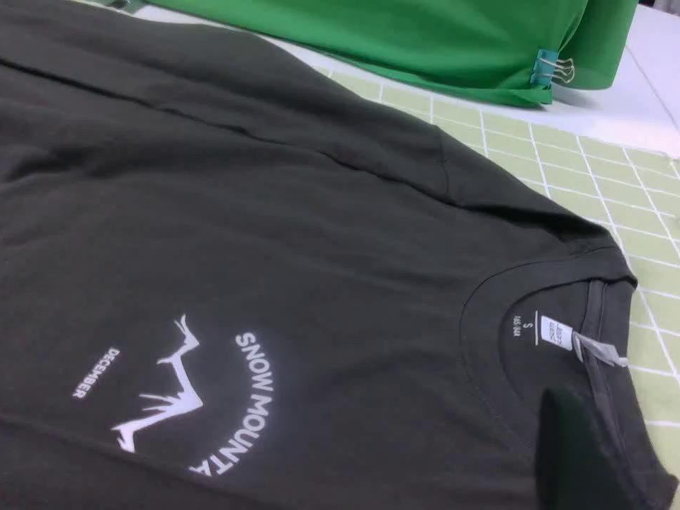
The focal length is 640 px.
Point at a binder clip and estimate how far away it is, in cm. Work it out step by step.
Location: (552, 69)
Edges: (550, 87), (558, 53)
Size in pixels = √((558 - 550)² + (87 - 53)²) = 35 px
Actual size ≈ 3.4 cm
Distance from the camera = focal length × actual size / size in pixels = 640 × 3.4 / 35 = 62.2 cm
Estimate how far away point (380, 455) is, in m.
0.28
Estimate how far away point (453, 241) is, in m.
0.42
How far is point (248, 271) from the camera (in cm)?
34.9
